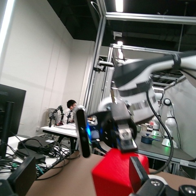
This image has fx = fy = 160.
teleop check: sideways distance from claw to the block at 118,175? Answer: Roughly 1.8 inches to the right for the block at 118,175.
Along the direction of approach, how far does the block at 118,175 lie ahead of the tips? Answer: Roughly 1.9 inches.
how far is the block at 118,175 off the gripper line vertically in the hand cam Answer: You need 1.8 inches down.
